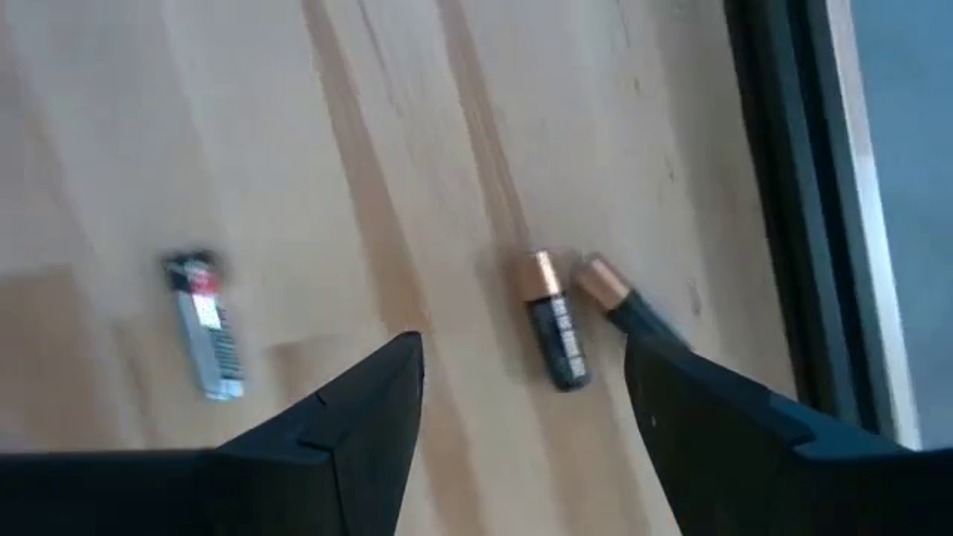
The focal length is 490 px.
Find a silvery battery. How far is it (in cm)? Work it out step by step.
Location: (189, 267)
Edge pixels: (187, 254), (224, 400)
Apparent size = √((224 − 187)² + (400 − 254)²) = 151 px
Real size ≈ 5.0 cm
Depth = focal length × real size ÷ apparent size = 490 × 5.0 ÷ 151 = 16.2 cm
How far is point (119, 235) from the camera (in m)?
0.16
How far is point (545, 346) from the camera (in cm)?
16.4
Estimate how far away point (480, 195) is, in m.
0.17
